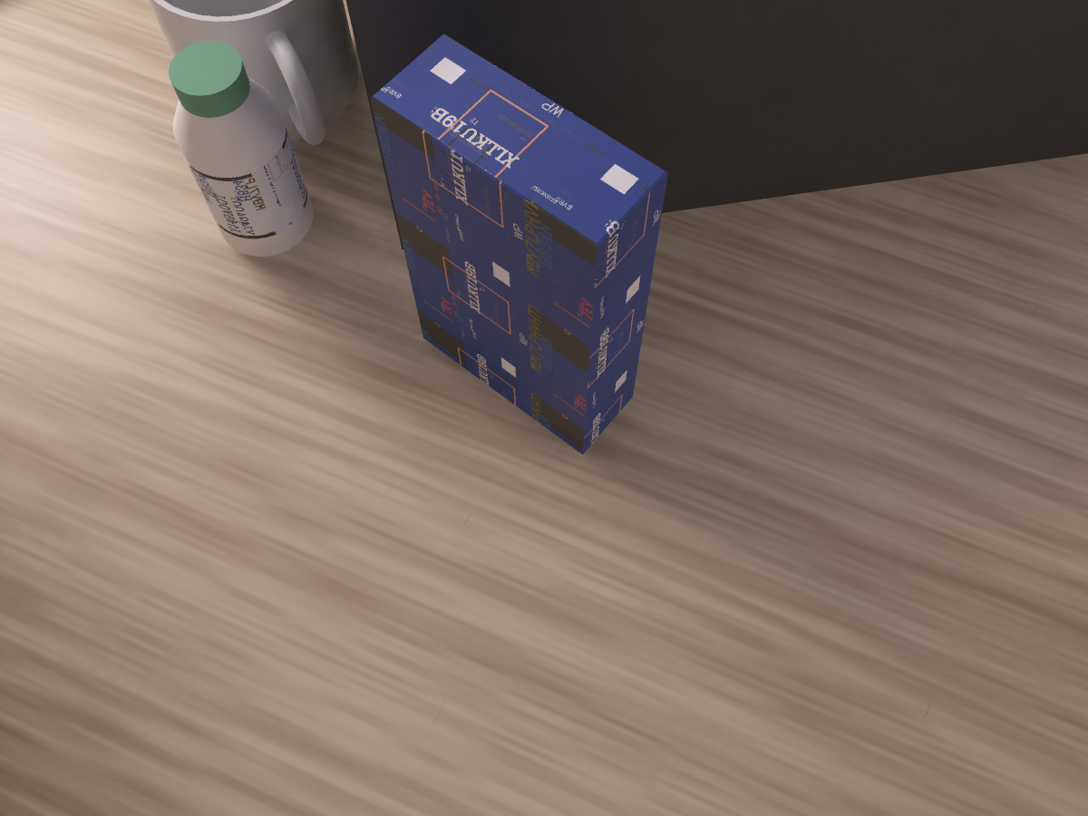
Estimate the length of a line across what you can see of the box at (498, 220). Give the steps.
True size: about 12.5 cm
Endpoints: (377, 131), (643, 327)
Size in the image = sqrt((643 - 377)^2 + (327 - 131)^2) = 330 px
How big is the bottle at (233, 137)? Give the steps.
True size: about 10.7 cm
Endpoints: (190, 44), (286, 249)
Size in the image = sqrt((286 - 190)^2 + (249 - 44)^2) = 226 px
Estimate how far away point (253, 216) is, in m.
0.483
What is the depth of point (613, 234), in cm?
32.4
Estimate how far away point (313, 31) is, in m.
0.495
